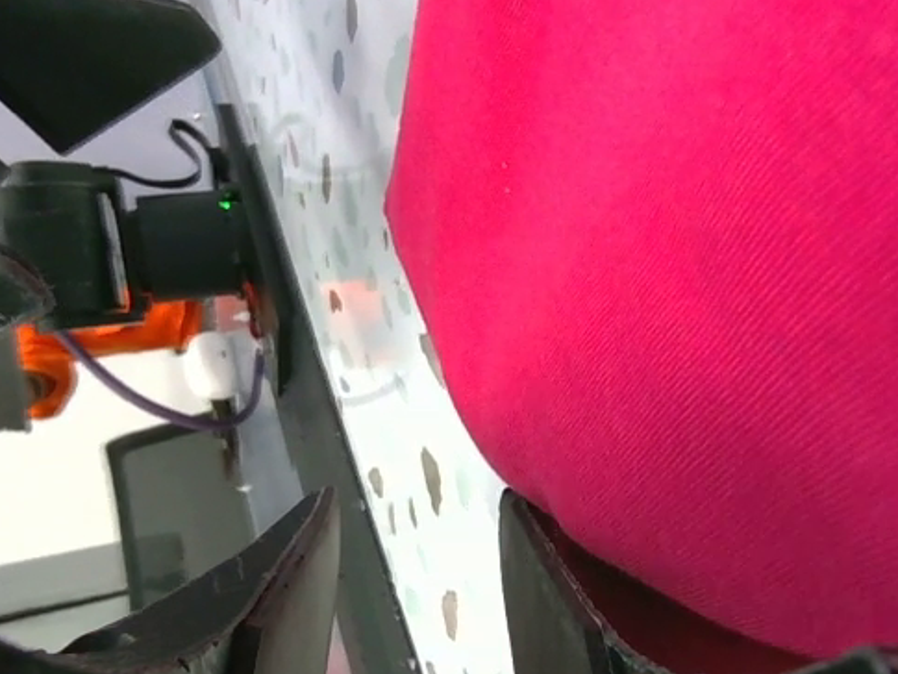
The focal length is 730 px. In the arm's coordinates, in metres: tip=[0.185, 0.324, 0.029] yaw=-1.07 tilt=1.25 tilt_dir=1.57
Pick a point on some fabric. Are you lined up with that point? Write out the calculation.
Fabric: pixel (695, 195)
Where the gripper would land if lowered vertically: (470, 498)
Error right in the picture ≈ 0.054 m
Error up in the picture ≈ 0.066 m
Picture right, in the arm's axes = (cos(yaw), sin(yaw)) = (cos(-1.07), sin(-1.07)) = (0.480, -0.877)
Picture up, in the arm's axes = (-sin(yaw), cos(yaw)) = (0.877, 0.480)
Move = error right · picture right + error up · picture up = 0.054 · (0.480, -0.877) + 0.066 · (0.877, 0.480) = (0.084, -0.016) m
Goal = tip + move = (0.185, 0.324) + (0.084, -0.016) = (0.269, 0.308) m
Distance to move = √(0.084² + (-0.016)²) = 0.086 m
Lined up (within 0.02 m)? 0.086 ≥ 0.02, so no
